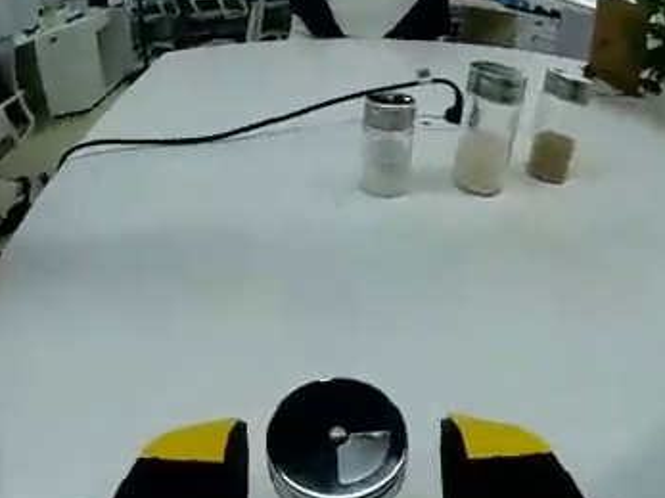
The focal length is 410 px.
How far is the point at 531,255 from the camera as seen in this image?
305 mm

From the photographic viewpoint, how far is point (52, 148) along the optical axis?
2.263 metres

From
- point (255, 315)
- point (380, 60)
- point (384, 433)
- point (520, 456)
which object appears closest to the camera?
point (520, 456)

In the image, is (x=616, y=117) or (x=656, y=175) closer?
(x=656, y=175)

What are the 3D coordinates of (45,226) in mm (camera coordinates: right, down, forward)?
(-291, -21, 332)

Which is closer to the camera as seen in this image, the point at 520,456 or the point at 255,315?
the point at 520,456

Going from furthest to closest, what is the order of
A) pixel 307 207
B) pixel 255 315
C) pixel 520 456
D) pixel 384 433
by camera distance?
pixel 307 207 → pixel 255 315 → pixel 384 433 → pixel 520 456

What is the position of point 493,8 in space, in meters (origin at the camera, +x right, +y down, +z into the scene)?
(1.175, -1.783, 2.430)

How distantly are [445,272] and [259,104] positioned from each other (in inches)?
15.73

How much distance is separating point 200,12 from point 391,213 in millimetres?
4237

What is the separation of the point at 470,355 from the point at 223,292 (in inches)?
6.69

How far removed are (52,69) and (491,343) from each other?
338.3 cm

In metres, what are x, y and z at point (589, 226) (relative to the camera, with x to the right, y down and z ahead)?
(0.251, -0.021, 0.338)

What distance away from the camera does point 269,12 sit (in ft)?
10.159

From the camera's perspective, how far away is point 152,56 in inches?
148.07

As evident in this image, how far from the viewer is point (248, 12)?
3440mm

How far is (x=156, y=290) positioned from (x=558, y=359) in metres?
0.282

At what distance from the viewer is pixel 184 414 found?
0.201 m

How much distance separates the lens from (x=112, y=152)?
0.452 meters

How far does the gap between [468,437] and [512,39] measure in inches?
129.70

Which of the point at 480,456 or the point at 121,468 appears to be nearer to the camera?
the point at 480,456

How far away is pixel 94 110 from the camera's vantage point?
2.770 metres

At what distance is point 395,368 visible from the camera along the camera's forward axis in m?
0.227
